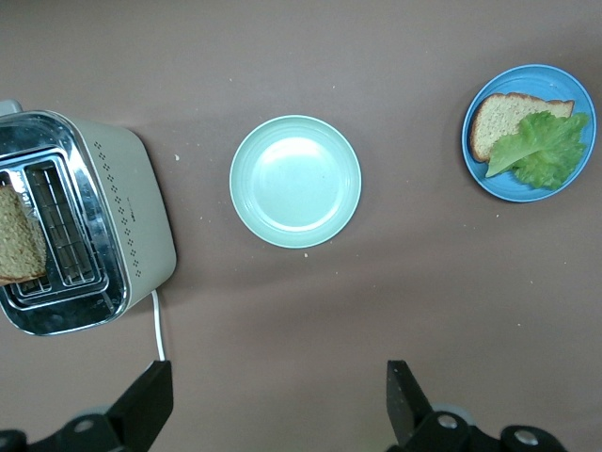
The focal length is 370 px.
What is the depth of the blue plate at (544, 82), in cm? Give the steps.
Real size ≈ 20.1 cm
Edge pixels: (479, 183), (579, 83)
Apparent size = √((579 - 479)² + (183 - 83)²) = 141 px
Depth = focal length × real size / apparent size = 370 × 20.1 / 141 = 52.7 cm
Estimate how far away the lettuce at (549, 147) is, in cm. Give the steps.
Real size ≈ 12.5 cm
Edge pixels: (501, 137), (581, 155)
Apparent size = √((581 - 501)² + (155 - 137)²) = 82 px
Depth = focal length × real size / apparent size = 370 × 12.5 / 82 = 56.4 cm
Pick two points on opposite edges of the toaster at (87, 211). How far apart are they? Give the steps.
Real size ≈ 24.2 cm
Edge pixels: (87, 121), (87, 327)
Apparent size = 327 - 121 = 206 px
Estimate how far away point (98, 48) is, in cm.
54.1
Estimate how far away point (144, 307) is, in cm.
60.6
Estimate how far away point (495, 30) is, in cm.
53.7
